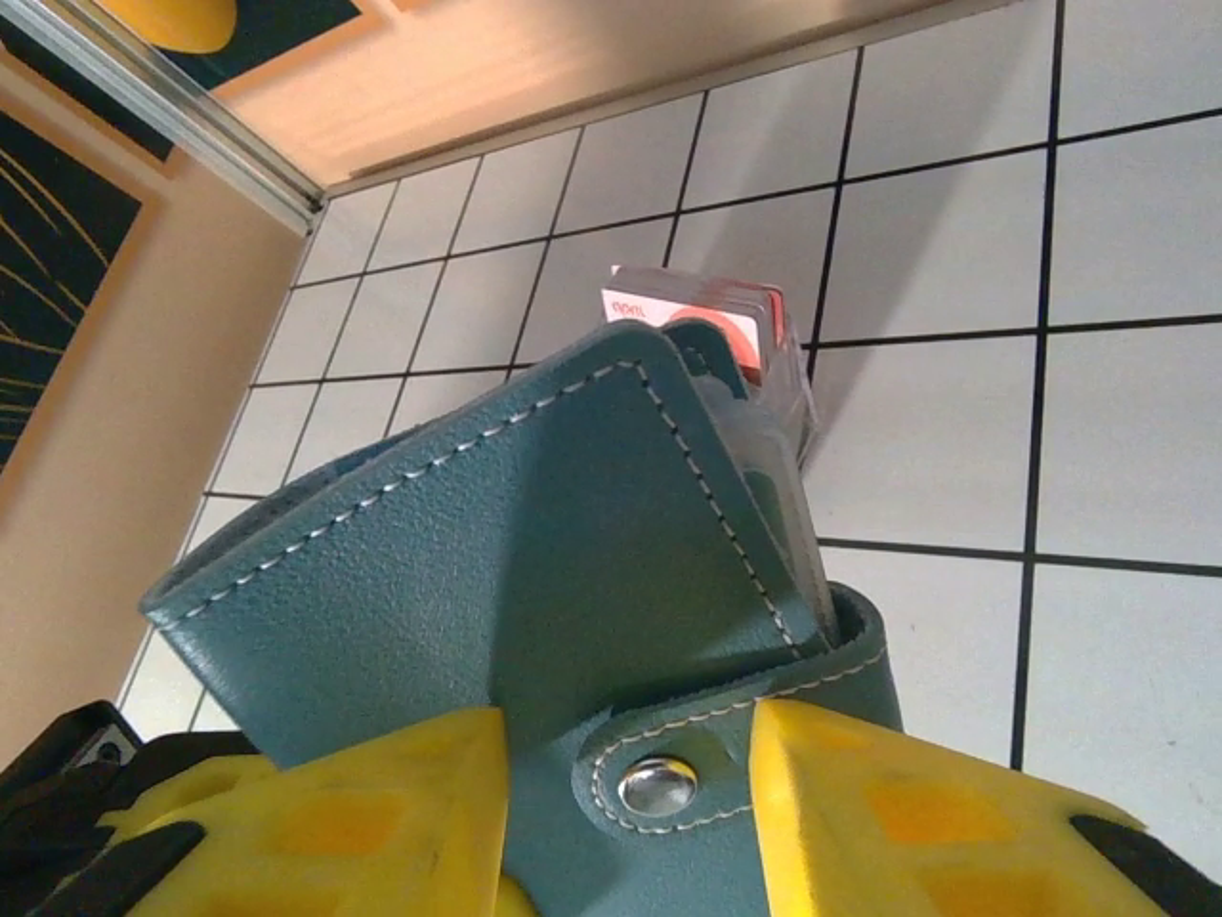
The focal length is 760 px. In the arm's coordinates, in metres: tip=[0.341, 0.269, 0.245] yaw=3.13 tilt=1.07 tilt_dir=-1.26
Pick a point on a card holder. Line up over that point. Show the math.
Card holder: pixel (478, 575)
Spot straight below the gripper: (627, 744)
Gap right in the image ≈ -0.002 m
Gap up in the image ≈ 0.013 m
Image right, in the arm's axes = (cos(yaw), sin(yaw)) = (cos(3.13), sin(3.13)) = (-1.000, 0.012)
Image up, in the arm's axes = (-sin(yaw), cos(yaw)) = (-0.012, -1.000)
Move = gap right * image right + gap up * image up = -0.002 * (-1.000, 0.012) + 0.013 * (-0.012, -1.000) = (0.002, -0.013) m
New position = tip + move = (0.341, 0.269) + (0.002, -0.013) = (0.343, 0.256) m
Distance to move = sqrt(0.002^2 + (-0.013)^2) = 0.013 m
Lined up before moving (within 0.02 m)? 0.013 < 0.02, so yes
